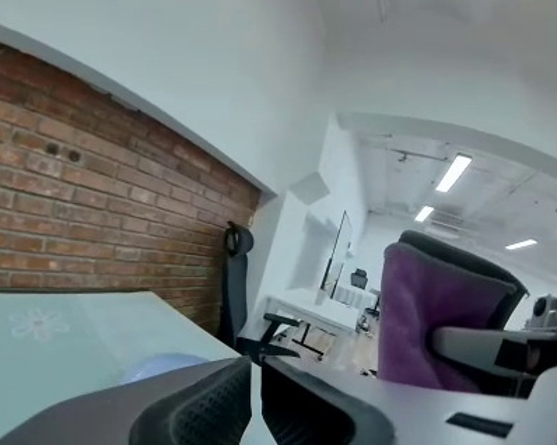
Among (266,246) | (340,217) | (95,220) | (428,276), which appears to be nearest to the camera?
(428,276)

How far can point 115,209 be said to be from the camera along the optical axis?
2.053ft

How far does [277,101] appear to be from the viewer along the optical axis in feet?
3.732

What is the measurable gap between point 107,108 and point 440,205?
5.287 m

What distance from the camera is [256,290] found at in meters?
1.262

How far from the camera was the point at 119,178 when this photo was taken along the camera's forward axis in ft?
2.052

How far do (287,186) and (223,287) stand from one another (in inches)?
30.39

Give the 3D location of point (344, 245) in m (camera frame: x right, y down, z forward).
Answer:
(0.841, 0.279, 2.625)

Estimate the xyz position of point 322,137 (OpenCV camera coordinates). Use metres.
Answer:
(0.282, -0.537, 1.317)

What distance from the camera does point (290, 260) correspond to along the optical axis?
5.235 feet

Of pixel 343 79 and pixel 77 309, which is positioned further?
pixel 343 79

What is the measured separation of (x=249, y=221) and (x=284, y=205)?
25.3 centimetres

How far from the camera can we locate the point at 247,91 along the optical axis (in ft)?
2.998

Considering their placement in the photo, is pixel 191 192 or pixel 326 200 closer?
pixel 191 192

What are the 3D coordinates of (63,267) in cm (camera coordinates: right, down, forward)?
(-69.1, 12.6, 47.2)

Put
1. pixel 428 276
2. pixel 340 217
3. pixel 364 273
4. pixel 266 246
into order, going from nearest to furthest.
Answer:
pixel 428 276
pixel 266 246
pixel 340 217
pixel 364 273

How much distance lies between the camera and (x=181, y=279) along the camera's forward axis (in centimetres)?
94.7

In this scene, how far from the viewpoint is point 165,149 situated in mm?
771

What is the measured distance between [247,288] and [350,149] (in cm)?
230.1

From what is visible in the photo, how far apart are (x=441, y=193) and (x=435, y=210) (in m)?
0.886

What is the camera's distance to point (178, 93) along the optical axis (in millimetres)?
624

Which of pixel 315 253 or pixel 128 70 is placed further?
pixel 315 253

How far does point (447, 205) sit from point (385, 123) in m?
3.760
